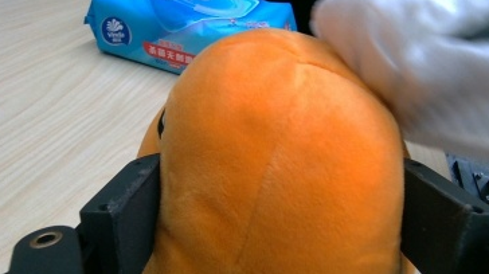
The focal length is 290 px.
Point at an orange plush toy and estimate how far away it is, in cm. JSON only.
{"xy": [274, 134], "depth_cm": 6.6}
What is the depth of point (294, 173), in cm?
6.6
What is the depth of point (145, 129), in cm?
24.1
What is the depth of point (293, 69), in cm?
7.2
